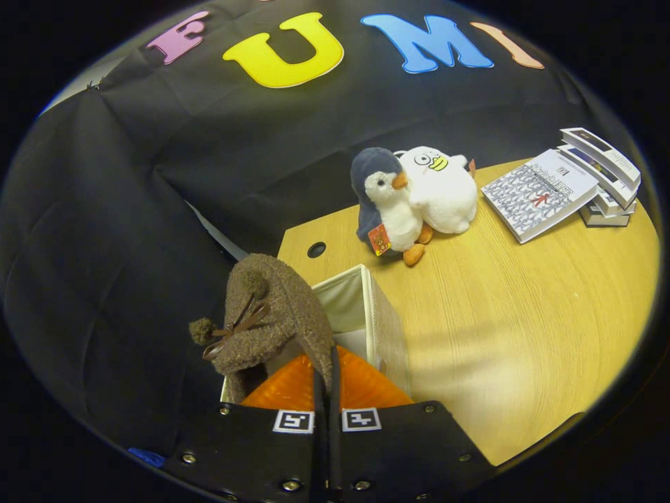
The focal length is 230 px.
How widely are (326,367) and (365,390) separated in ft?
0.095

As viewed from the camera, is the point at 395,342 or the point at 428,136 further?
the point at 428,136

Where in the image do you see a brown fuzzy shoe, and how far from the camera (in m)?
[271,314], 0.144 m

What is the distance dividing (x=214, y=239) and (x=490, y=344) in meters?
0.945

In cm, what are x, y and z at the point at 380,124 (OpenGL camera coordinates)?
(13.1, 41.5, -55.2)

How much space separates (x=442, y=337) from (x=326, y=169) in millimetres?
604

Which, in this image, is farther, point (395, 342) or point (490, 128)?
point (490, 128)

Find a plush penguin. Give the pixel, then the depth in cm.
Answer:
(386, 206), 37.0 cm

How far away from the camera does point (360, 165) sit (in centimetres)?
33.8

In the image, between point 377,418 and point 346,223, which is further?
point 346,223

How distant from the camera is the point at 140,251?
550 mm

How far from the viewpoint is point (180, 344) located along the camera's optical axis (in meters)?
0.579

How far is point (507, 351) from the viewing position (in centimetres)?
22.6

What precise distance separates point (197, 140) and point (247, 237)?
1.604 feet

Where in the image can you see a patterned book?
(536, 194)

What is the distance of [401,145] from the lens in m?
0.593

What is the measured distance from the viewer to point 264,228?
33.51 inches

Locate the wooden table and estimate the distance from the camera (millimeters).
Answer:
(502, 329), 253 millimeters

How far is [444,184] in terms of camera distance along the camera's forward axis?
1.139 feet

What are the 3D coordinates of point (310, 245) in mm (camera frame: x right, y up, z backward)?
(-68, 19, -631)

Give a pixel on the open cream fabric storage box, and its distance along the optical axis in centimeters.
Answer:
[373, 307], 21.0 centimeters

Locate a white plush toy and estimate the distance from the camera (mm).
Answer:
(442, 188), 349 mm

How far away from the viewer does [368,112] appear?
20.76 inches
